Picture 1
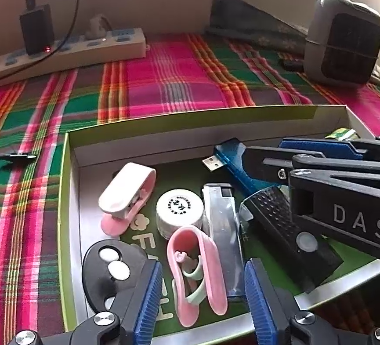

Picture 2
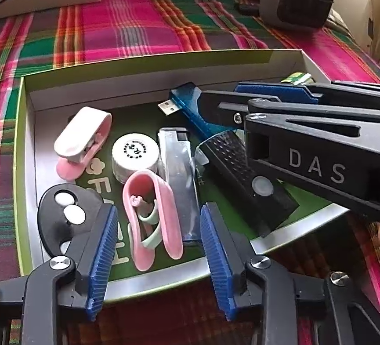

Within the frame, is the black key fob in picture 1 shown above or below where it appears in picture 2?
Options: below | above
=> below
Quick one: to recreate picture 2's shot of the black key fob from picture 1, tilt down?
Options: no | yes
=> yes
